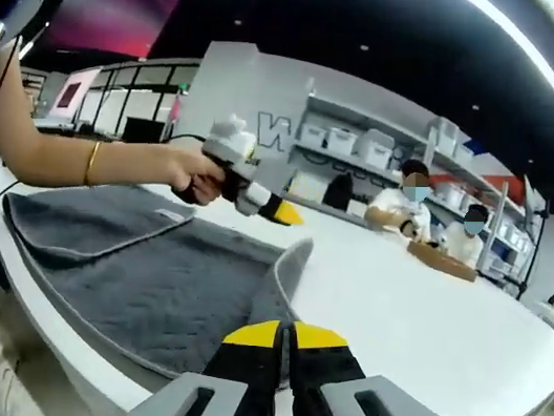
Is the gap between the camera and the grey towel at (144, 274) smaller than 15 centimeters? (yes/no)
No
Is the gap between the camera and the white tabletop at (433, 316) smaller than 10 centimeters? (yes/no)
No
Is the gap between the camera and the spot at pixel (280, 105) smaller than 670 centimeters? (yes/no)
Yes
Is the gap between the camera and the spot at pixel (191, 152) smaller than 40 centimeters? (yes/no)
Yes
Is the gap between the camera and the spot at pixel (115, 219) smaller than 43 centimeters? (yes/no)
Yes
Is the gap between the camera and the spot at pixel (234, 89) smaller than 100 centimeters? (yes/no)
No
